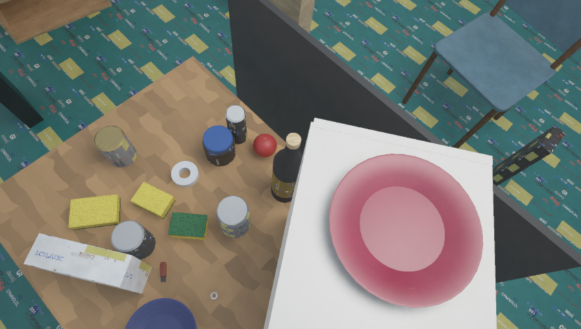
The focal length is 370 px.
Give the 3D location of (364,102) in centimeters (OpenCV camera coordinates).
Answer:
(19.5, -16.2, 97.2)

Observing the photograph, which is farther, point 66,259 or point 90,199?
point 90,199

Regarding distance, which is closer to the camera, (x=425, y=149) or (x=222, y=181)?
(x=425, y=149)

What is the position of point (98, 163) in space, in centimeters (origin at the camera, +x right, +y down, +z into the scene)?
(-52.9, -0.3, 102.0)

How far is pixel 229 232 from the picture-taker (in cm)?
91.3

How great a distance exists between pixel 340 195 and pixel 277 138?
2.103ft

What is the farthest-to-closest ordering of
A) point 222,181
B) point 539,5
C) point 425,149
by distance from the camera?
point 539,5 > point 222,181 > point 425,149

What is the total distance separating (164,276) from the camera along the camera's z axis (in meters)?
0.91

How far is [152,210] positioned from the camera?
945 millimetres

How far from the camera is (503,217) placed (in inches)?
34.20

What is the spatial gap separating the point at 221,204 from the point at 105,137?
1.148 ft

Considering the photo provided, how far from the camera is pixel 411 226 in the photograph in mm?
475

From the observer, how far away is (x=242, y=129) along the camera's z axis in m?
1.00

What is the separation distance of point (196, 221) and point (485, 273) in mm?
677

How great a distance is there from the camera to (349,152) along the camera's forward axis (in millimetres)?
516

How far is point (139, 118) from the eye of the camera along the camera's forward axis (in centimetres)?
108.5

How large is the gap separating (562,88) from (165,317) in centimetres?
254.7
